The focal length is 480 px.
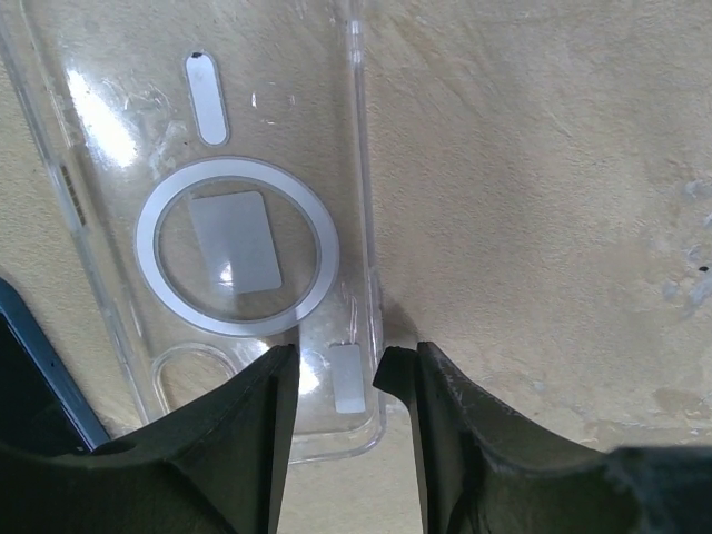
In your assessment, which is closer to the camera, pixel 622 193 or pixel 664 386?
pixel 622 193

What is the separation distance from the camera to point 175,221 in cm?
13.3

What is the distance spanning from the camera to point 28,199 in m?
0.129

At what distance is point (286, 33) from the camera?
11.2 cm

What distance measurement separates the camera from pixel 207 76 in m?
0.115

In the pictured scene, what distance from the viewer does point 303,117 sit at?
120 millimetres

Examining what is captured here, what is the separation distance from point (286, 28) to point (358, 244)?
5.8 cm

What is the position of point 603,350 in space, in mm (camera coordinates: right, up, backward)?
(85, -29, -158)

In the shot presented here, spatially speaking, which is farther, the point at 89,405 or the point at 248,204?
the point at 89,405

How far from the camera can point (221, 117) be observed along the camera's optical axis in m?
0.119

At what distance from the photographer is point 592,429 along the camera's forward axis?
176mm

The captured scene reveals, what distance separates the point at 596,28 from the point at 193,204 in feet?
0.364

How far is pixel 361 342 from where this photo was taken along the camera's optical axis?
0.153 meters

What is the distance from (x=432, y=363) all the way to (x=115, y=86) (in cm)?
10.2

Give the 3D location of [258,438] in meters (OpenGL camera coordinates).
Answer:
(-0.020, -0.036, -0.100)

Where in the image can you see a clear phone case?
(235, 239)

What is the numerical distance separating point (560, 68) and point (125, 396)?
0.164 meters
